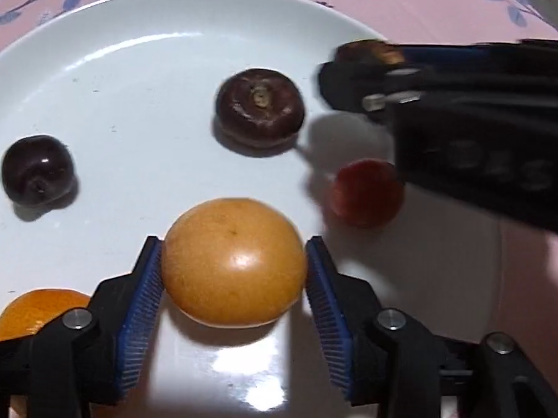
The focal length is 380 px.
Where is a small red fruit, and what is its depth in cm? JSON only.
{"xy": [364, 193], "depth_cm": 13.9}
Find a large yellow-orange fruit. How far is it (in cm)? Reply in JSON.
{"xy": [233, 261], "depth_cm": 9.6}
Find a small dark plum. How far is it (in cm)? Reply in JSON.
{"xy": [37, 171], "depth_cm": 13.7}
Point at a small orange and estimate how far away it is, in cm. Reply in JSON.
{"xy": [34, 313], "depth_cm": 9.3}
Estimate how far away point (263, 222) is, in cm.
10.4
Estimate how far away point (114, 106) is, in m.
0.19
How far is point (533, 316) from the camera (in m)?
0.13
